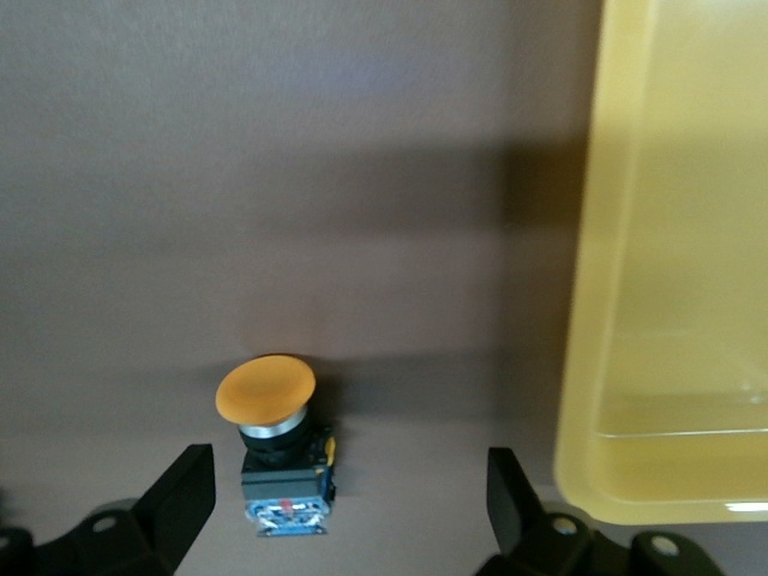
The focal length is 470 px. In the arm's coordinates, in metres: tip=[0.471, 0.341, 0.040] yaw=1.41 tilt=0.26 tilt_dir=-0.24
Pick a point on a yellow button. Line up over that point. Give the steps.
Yellow button: pixel (268, 389)
Going straight down, the gripper lands at: (363, 392)
Offset right in the picture ≈ -0.034 m
Offset up in the picture ≈ 0.017 m
Picture right, in the arm's axes = (cos(yaw), sin(yaw)) = (cos(1.41), sin(1.41)) = (0.160, 0.987)
Picture up, in the arm's axes = (-sin(yaw), cos(yaw)) = (-0.987, 0.160)
Move = offset right × picture right + offset up × picture up = -0.034 × (0.160, 0.987) + 0.017 × (-0.987, 0.160) = (-0.022, -0.031) m
Target = tip + move = (0.471, 0.341) + (-0.022, -0.031) = (0.449, 0.310) m
Distance to move = √((-0.022)² + (-0.031)²) = 0.038 m
Lined up before the move (within 0.02 m)? 0.038 ≥ 0.02, so no
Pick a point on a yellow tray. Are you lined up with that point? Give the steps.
Yellow tray: pixel (663, 435)
Going straight down, the gripper lands at: (363, 392)
Offset right in the picture ≈ 0.134 m
Offset up in the picture ≈ -0.023 m
Picture right, in the arm's axes = (cos(yaw), sin(yaw)) = (cos(1.41), sin(1.41)) = (0.160, 0.987)
Picture up, in the arm's axes = (-sin(yaw), cos(yaw)) = (-0.987, 0.160)
Move = offset right × picture right + offset up × picture up = 0.134 × (0.160, 0.987) + (-0.023) × (-0.987, 0.160) = (0.044, 0.129) m
Target = tip + move = (0.471, 0.341) + (0.044, 0.129) = (0.515, 0.470) m
Distance to move = √(0.044² + 0.129²) = 0.136 m
Lined up (within 0.02 m)? 0.136 ≥ 0.02, so no
